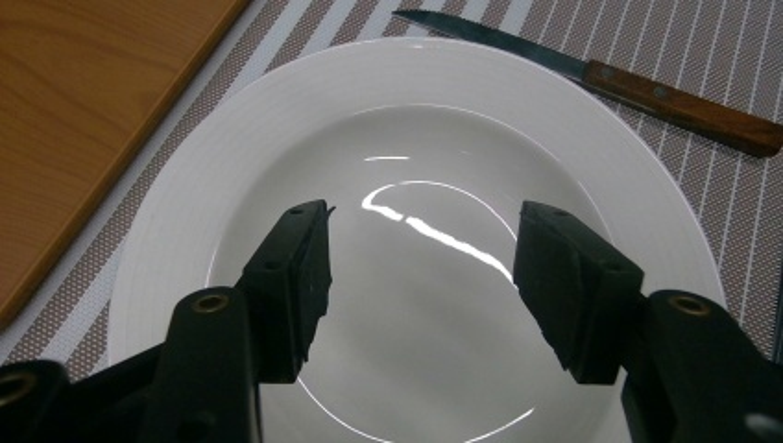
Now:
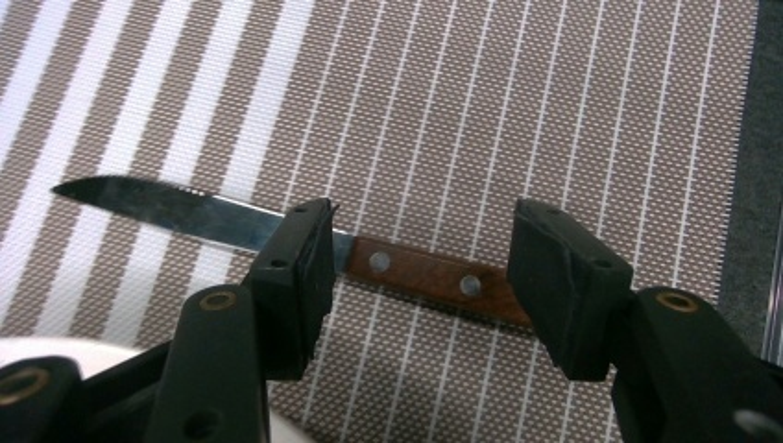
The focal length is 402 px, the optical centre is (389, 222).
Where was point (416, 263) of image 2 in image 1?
[629, 76]
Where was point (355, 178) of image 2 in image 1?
[583, 36]
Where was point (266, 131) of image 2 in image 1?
[528, 4]
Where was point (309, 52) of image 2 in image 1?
out of view
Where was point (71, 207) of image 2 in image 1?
[404, 22]
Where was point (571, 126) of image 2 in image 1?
[715, 31]
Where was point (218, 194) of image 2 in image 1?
[498, 31]
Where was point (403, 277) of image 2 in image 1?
[621, 82]
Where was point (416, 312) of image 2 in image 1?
[620, 111]
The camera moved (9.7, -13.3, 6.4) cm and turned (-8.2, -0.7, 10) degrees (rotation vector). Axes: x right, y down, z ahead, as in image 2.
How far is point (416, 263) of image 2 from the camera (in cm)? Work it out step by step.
Same point in image 1: (629, 76)
Lens distortion: small
With the camera's turn undone = (629, 76) rotated by (8.2, 0.7, -10) degrees = (617, -39)
Disparity in y = -39 - 263 = -302 px
Pixels from centre = -39 - 222 = -261 px
Depth = (focal length * move down - pixels from centre * move ahead) / disparity = (402 * (-13.3) - (-261) * 6.4) / (-302) = (-5346.6 - (-1670.4)) / (-302) = -3676.2 / (-302) = 12.2 cm
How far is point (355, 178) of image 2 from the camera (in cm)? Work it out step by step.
Same point in image 1: (583, 36)
Lens distortion: small
With the camera's turn undone = (583, 36) rotated by (8.2, 0.7, -10) degrees = (563, -76)
Disparity in y = -76 - 178 = -254 px
Pixels from centre = -76 - 222 = -298 px
Depth = (focal length * move down - pixels from centre * move ahead) / disparity = (402 * (-13.3) - (-298) * 6.4) / (-254) = (-5346.6 - (-1907.2)) / (-254) = -3439.4 / (-254) = 13.5 cm
